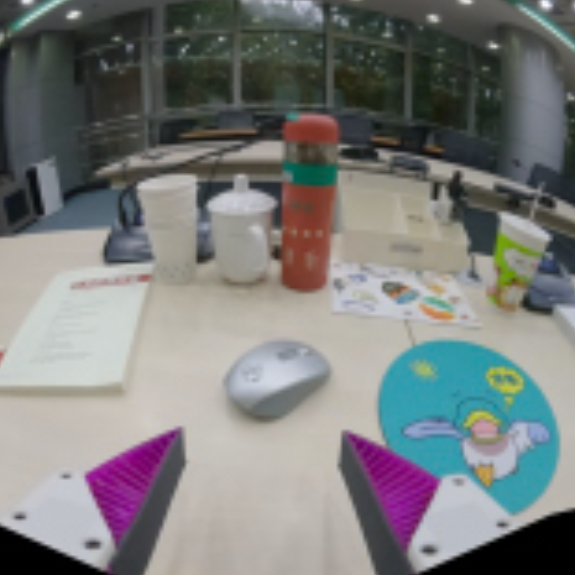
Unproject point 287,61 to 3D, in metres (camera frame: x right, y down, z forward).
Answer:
(0.073, -3.476, 4.058)

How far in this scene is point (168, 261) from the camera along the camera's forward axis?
41.9 centimetres

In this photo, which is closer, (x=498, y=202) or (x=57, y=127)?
(x=498, y=202)

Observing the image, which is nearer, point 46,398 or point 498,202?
point 46,398

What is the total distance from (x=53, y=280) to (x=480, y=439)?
1.976ft

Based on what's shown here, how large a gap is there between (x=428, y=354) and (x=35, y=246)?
0.797 meters

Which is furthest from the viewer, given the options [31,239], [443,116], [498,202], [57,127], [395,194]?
[443,116]

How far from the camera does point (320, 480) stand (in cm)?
20.9

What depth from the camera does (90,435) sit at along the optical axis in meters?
0.219

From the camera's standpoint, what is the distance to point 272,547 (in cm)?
16.0

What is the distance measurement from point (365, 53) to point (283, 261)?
5.287 m

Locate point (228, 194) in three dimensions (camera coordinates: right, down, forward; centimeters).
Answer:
(-7.4, -12.1, 40.2)

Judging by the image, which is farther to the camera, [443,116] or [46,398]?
[443,116]

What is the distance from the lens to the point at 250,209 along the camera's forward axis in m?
0.378

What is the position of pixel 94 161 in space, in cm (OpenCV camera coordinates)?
(-314.6, -219.3, 442.2)

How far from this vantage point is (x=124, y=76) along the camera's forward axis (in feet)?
12.383

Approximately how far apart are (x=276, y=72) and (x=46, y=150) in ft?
11.725

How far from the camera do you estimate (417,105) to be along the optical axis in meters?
4.417

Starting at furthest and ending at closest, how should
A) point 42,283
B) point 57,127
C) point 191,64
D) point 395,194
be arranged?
point 191,64 → point 57,127 → point 395,194 → point 42,283

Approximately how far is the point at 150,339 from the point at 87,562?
12.24 inches

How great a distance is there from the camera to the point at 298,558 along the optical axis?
154 millimetres

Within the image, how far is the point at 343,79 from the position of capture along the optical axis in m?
4.253

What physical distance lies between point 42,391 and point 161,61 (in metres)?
5.471
